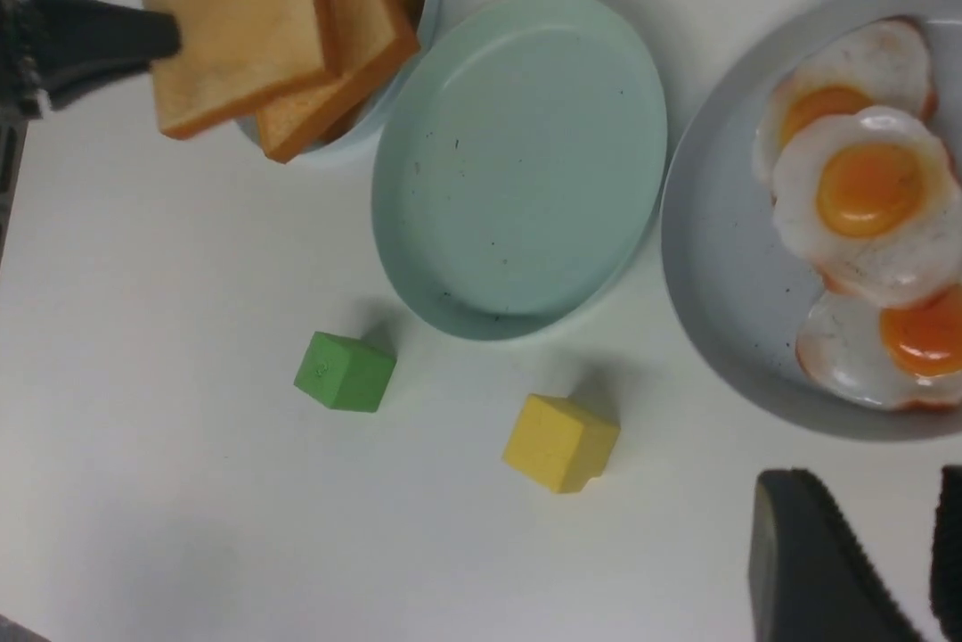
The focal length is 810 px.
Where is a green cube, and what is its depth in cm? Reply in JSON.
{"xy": [347, 368], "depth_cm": 44.5}
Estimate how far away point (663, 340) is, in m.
0.383
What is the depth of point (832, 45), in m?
0.350
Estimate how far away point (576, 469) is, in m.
0.368
